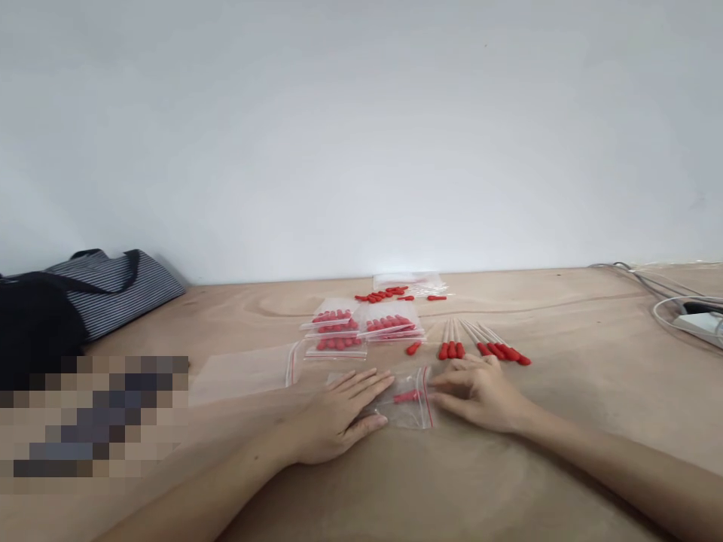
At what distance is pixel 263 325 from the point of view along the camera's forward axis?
1.641 ft

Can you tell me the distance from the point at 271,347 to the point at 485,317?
1.316 feet

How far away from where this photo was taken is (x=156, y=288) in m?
0.628

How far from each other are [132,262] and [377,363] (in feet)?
1.973

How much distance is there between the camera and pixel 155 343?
1.608ft

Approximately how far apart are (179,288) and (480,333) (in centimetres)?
74.4

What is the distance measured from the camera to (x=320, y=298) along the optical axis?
23.20 inches

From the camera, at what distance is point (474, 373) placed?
25.1cm

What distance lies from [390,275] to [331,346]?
0.318 meters

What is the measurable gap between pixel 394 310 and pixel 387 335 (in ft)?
0.270

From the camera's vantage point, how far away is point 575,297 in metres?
0.480

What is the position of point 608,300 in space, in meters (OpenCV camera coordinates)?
(0.549, 0.089, 0.453)

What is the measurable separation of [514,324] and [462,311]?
10.0 centimetres

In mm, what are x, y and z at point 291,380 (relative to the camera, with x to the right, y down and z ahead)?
(-95, 206, 357)

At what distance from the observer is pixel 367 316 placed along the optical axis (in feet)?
1.520

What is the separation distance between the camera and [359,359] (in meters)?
0.378

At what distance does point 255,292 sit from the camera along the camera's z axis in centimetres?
68.2

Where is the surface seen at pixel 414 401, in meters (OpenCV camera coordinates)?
(0.065, 0.209, 0.280)
